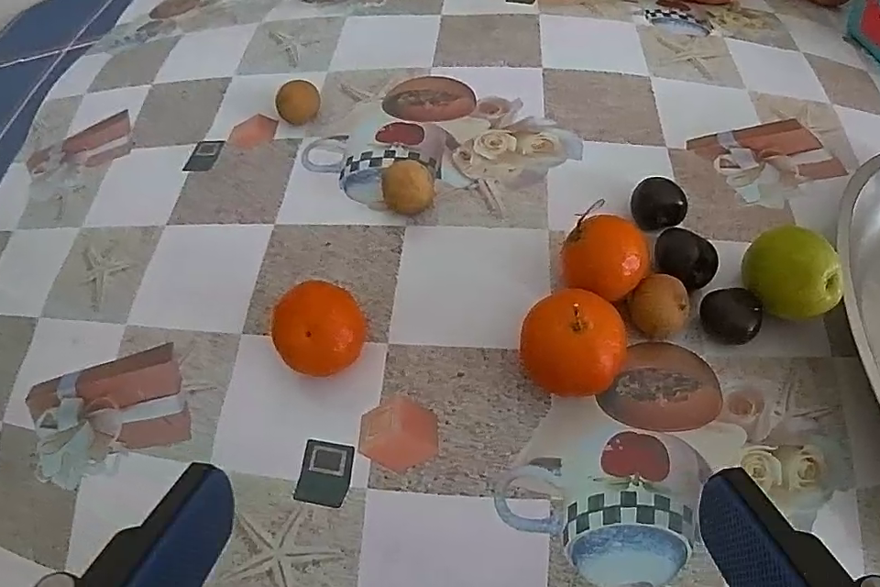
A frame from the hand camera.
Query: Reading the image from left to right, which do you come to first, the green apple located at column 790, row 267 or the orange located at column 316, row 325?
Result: The orange.
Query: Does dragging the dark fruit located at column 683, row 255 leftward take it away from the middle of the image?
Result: No.
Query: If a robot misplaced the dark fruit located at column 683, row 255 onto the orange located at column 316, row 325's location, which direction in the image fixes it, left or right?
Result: Right.
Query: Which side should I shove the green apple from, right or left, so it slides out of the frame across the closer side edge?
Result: Left.
